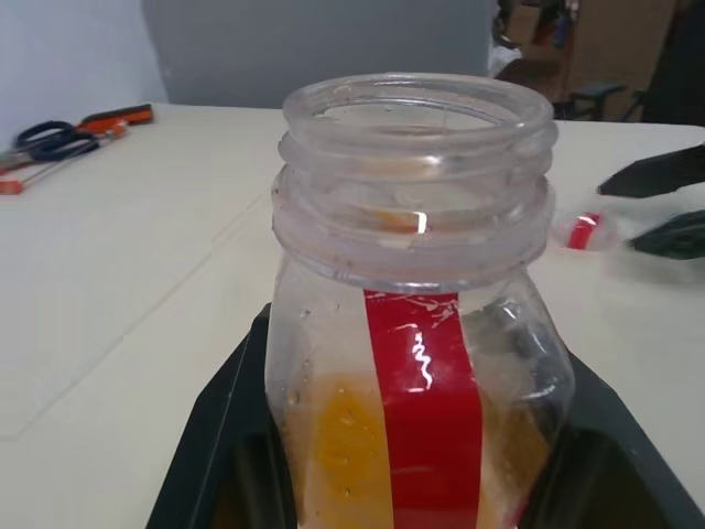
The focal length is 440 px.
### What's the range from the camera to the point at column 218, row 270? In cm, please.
29.9 cm

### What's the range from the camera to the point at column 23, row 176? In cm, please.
47.7 cm

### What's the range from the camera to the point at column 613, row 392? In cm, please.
7.0 cm

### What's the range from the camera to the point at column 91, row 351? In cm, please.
24.1 cm

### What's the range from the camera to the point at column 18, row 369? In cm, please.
23.1 cm

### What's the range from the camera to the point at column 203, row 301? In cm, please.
27.2 cm

